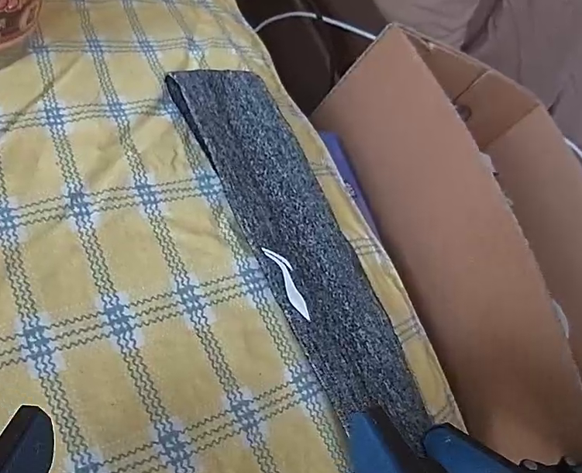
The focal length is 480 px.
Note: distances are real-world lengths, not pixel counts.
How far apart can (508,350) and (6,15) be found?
27.9 cm

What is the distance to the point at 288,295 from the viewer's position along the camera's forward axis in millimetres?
193

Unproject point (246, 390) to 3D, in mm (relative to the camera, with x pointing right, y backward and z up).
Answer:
(-15, -166, -55)

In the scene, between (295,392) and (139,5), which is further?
(139,5)

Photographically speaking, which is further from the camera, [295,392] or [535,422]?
[535,422]

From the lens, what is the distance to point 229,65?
255 mm

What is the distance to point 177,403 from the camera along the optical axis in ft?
0.489

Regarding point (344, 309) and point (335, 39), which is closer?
point (344, 309)

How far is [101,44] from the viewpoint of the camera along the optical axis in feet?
0.714

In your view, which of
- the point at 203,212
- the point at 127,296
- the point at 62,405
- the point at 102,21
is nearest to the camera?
the point at 62,405

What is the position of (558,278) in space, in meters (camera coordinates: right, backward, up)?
(0.271, -0.425, -0.034)

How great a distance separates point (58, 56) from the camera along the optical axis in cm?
19.7

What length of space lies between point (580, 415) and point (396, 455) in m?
0.162

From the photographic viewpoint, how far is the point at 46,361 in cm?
13.1

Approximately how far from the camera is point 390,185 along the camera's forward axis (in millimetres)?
288

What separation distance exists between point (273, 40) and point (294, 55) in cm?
3.7

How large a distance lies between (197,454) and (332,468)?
56mm

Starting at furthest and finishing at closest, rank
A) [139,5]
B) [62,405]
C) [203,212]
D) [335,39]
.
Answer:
1. [335,39]
2. [139,5]
3. [203,212]
4. [62,405]

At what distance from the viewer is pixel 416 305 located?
272 millimetres

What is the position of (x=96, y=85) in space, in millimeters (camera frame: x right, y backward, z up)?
(-87, -201, 72)

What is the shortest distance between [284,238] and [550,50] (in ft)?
4.721

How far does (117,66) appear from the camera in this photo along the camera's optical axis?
0.215 metres

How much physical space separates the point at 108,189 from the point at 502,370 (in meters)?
0.210
